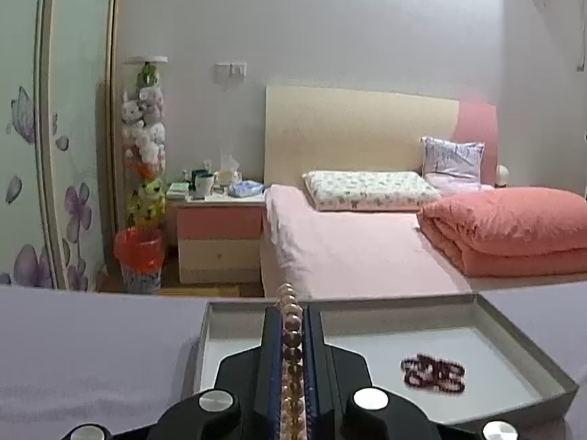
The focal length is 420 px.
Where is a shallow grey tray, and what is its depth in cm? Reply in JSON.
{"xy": [512, 380], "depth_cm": 34.8}
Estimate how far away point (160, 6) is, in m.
2.03
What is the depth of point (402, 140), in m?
2.33
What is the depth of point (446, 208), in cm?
150.6
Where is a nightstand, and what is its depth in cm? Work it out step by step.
Position in the image: (219, 230)
Endpoints: (219, 194), (221, 282)
Apparent size = sqrt((221 - 219)**2 + (282 - 194)**2) = 88 px
Real size ~ 45.8 cm
Depth = focal length * real size / apparent size = 420 * 45.8 / 88 = 218.6 cm
